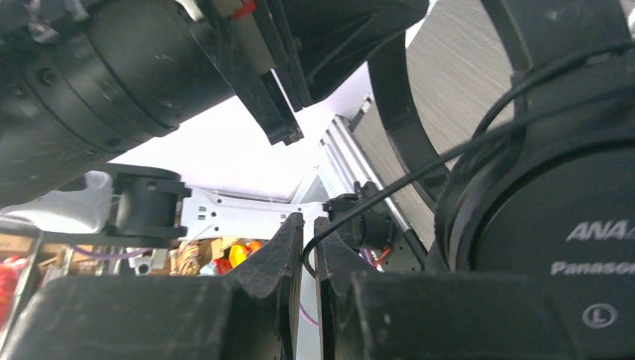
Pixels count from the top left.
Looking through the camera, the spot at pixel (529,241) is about 6.9 cm away.
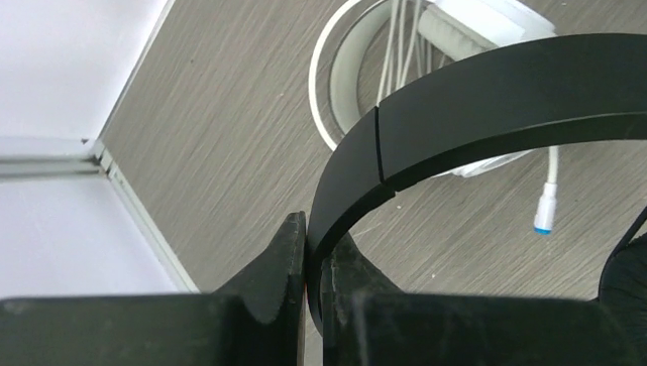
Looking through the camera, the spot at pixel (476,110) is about 7.9 cm away.
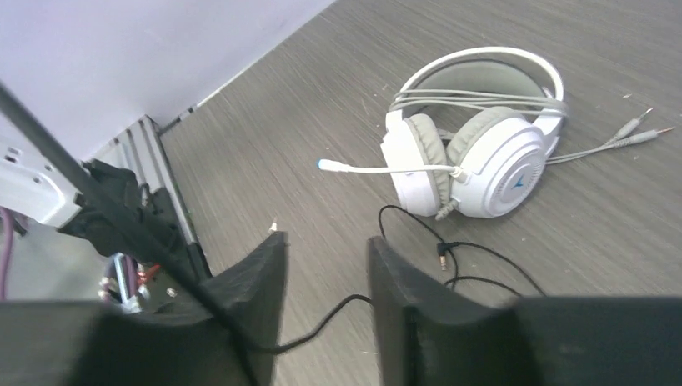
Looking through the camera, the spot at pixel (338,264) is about 40.2 cm away.
